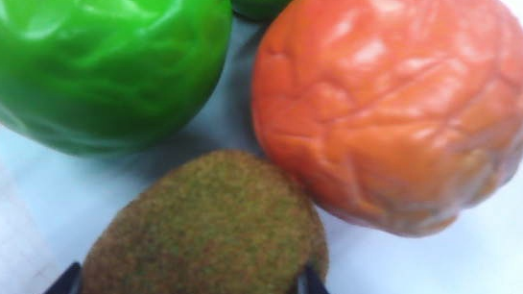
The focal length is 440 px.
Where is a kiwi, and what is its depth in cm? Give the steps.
Pixel: (208, 252)
Edges: (97, 241), (324, 241)
Apparent size = 324 − 97 = 227 px
Physical size ≈ 5.1 cm
Distance from the camera = focal length × physical size ÷ apparent size = 440 × 5.1 ÷ 227 = 9.9 cm
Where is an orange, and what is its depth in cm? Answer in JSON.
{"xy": [392, 77], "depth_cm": 9.3}
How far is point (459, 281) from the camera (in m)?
0.139
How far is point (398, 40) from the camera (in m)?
0.096
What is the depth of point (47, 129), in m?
0.113
